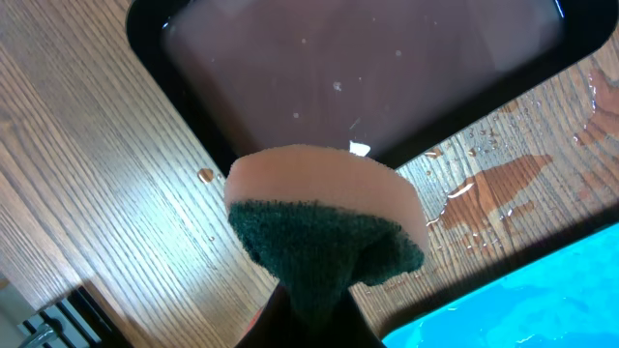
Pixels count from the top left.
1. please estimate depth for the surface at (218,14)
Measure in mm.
About 230 millimetres.
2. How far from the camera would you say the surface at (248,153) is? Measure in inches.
About 10 inches.
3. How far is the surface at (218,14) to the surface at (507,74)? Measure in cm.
About 22 centimetres.
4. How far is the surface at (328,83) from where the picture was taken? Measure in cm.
About 24 centimetres.
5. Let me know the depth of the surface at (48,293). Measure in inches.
About 12 inches.
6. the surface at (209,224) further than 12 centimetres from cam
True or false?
True.
